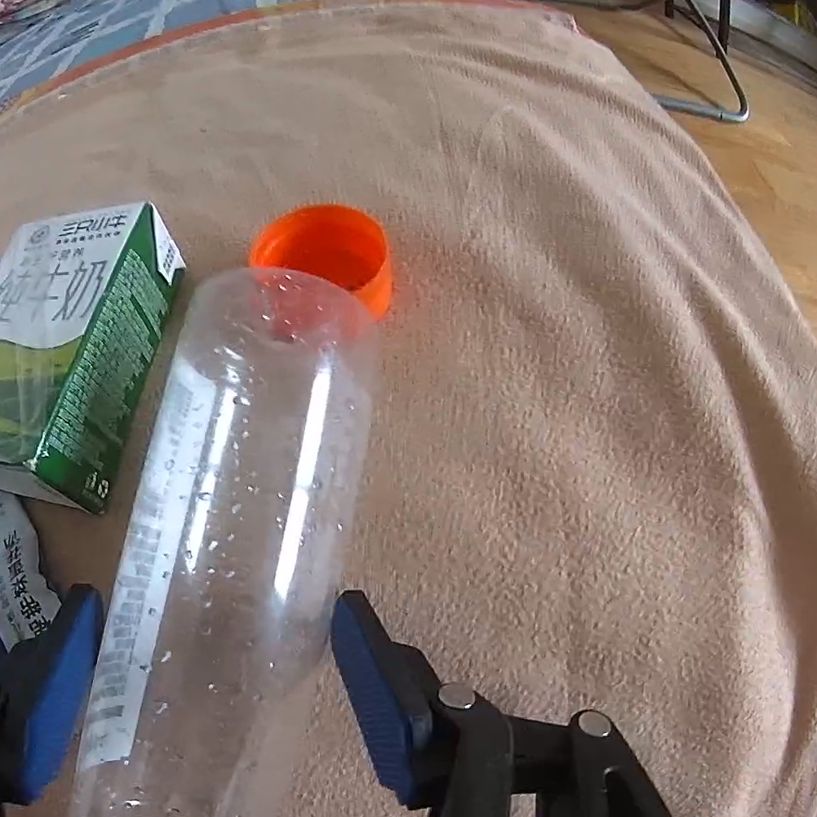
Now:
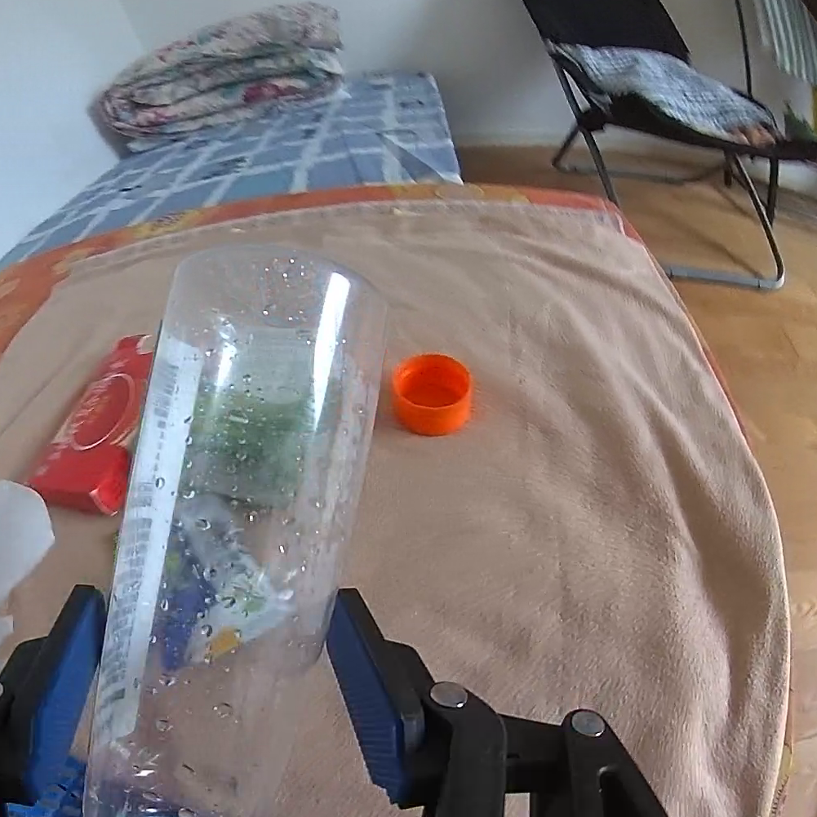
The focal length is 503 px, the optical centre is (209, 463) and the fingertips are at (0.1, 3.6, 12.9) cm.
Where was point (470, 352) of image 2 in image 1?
[382, 193]
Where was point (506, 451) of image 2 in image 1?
[464, 360]
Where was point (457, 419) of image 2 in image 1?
[374, 309]
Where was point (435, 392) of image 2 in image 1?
[333, 267]
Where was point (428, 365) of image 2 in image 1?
[315, 222]
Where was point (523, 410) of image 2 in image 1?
[484, 284]
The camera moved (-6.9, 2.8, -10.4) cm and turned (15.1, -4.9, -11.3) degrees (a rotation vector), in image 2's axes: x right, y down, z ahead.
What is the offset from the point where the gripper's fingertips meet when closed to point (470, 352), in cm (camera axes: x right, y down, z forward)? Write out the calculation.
In image 1: (382, 193)
Lens distortion: too large to triangulate
Estimated depth: about 28.9 cm
Right of the camera: about 16.9 cm
Down from the camera: about -7.2 cm
Offset = (right, down, depth) - fingertips = (16.9, -7.2, 28.9) - (0.1, 3.6, 12.9) = (16.8, -10.8, 16.0) cm
Between the fingers? no
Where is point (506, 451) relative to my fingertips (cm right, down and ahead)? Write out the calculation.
In image 1: (464, 360)
Lens distortion: noticeable, but triangulation still works here
With the camera's turn undone = (464, 360) rotated by (-15.1, 4.9, 11.3) degrees = (522, 550)
Shift in y = 550 - 451 = 99 px
Pixels from centre = 550 - 463 = 87 px
Depth = (focal length * move down - pixels from centre * move ahead) / shift = (503 * 2.8 - 87 * (-10.4)) / 99 = (1408.4 - (-904.8)) / 99 = 2313.2 / 99 = 23.4 cm
Right of the camera: about 15.8 cm
Down from the camera: about -0.6 cm
Offset = (right, down, depth) - fingertips = (15.8, -0.6, 23.4) - (0.1, 3.6, 12.9) = (15.7, -4.2, 10.5) cm
Between the fingers? no
